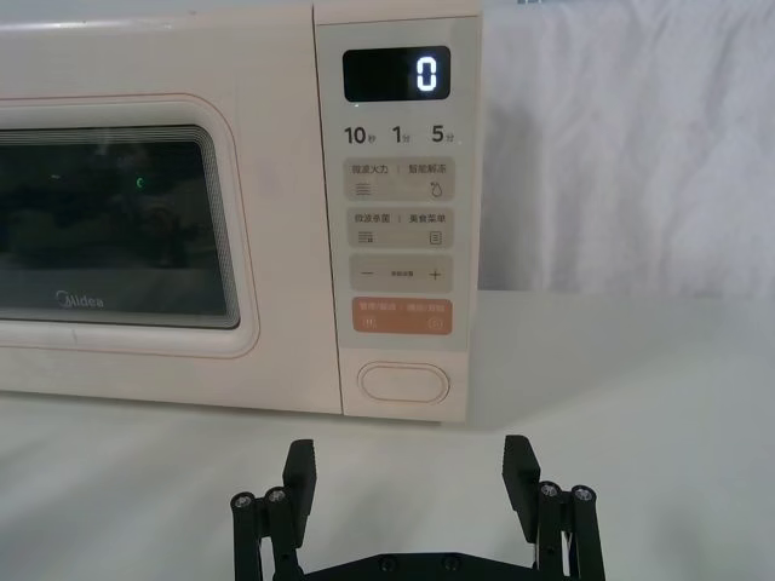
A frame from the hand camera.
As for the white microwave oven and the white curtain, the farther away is the white curtain.
